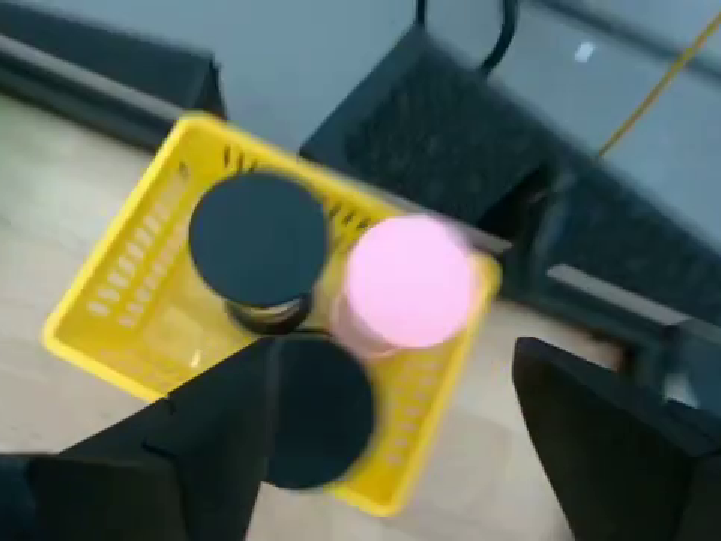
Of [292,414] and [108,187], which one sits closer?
[292,414]

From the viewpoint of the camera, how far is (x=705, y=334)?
25.4 centimetres

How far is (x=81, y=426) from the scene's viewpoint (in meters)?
0.225

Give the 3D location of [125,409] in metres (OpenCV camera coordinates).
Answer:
(-0.113, 0.067, 0.230)

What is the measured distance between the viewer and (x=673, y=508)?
2.42 inches

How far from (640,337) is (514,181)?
105 mm

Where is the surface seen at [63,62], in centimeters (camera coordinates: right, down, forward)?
(-15.3, -10.8, 24.5)

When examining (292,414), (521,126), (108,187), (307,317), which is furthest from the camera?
(521,126)

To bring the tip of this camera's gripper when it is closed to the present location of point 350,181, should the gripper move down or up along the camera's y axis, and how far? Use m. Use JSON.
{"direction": "up", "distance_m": 0.067}

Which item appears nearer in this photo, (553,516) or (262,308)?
(262,308)

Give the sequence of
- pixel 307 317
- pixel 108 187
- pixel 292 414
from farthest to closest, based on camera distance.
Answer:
pixel 108 187 > pixel 307 317 > pixel 292 414

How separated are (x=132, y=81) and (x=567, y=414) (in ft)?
0.858

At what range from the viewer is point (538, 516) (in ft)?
0.801

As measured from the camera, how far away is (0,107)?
253 millimetres

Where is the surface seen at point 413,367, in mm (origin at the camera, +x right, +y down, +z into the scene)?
(24, 43, 217)

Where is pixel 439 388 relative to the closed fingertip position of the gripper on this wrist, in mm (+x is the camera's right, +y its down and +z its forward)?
(24, 28, 86)

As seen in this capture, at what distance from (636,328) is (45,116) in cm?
33.1

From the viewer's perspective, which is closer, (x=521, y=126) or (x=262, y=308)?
(x=262, y=308)

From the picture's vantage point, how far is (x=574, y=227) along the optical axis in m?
0.253

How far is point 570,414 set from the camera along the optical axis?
0.274 feet

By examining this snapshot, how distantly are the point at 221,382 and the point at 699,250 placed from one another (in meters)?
0.285

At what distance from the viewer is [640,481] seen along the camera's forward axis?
67 mm

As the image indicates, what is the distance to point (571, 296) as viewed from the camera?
0.818ft

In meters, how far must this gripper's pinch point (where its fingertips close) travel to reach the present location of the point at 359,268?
0.052

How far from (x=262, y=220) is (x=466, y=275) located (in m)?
0.069

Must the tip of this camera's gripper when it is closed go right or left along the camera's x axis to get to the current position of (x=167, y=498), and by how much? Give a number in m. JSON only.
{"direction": "left", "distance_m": 0.030}

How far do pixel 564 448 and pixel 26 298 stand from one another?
0.822 ft
